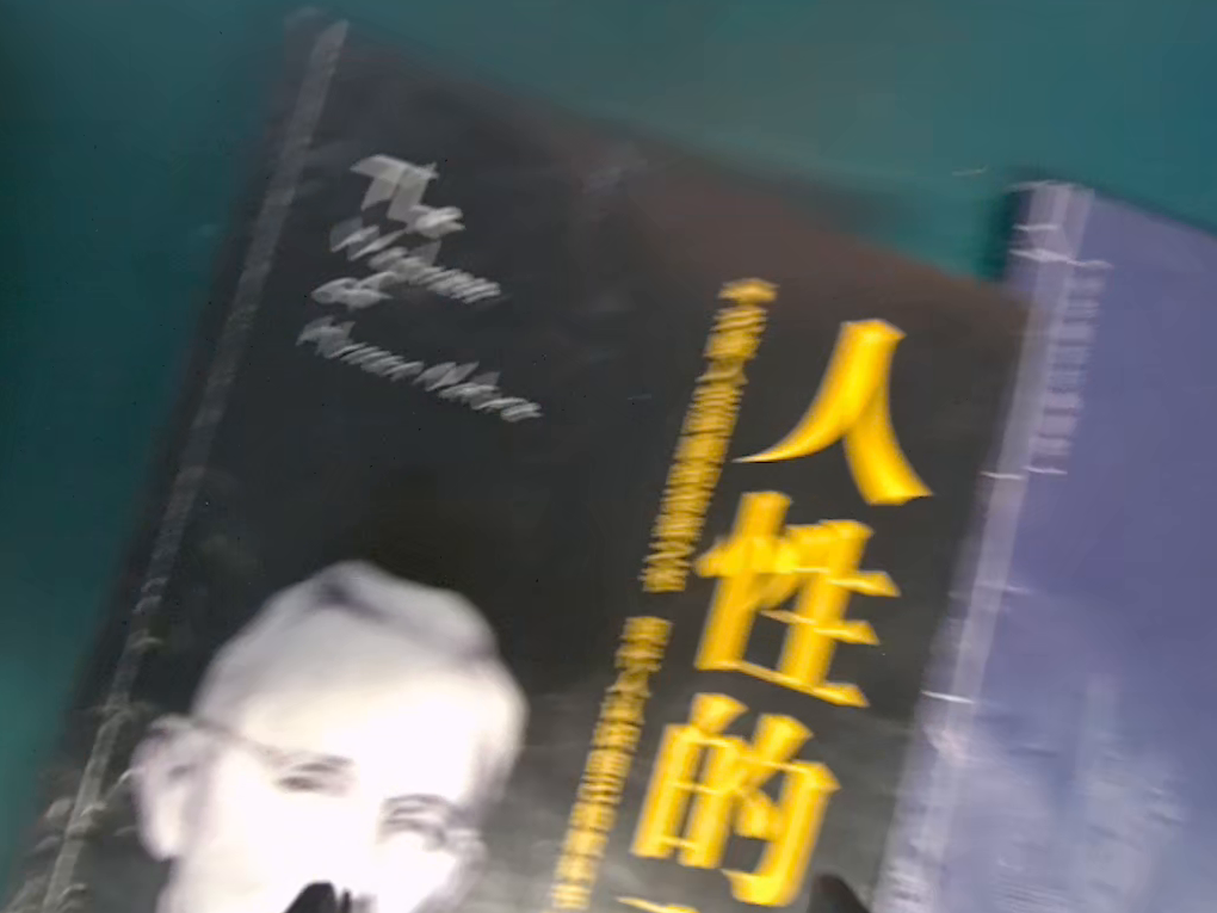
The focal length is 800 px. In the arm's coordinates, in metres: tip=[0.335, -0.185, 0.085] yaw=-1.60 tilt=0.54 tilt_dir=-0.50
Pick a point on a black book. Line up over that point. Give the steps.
Black book: at (496, 467)
Where the gripper would land: (508, 700)
Error right in the picture ≈ -0.002 m
Error up in the picture ≈ 0.040 m
Picture right, in the arm's axes = (cos(yaw), sin(yaw)) = (cos(-1.60), sin(-1.60)) = (-0.029, -1.000)
Picture up, in the arm's axes = (-sin(yaw), cos(yaw)) = (1.000, -0.029)
Move = error right · picture right + error up · picture up = -0.002 · (-0.029, -1.000) + 0.040 · (1.000, -0.029) = (0.040, 0.001) m
Target = tip + move = (0.335, -0.185) + (0.040, 0.001) = (0.375, -0.184) m
Length of the move = √(0.040² + 0.001²) = 0.040 m
Lined up before the move (within 0.02 m)? 0.040 ≥ 0.02, so no
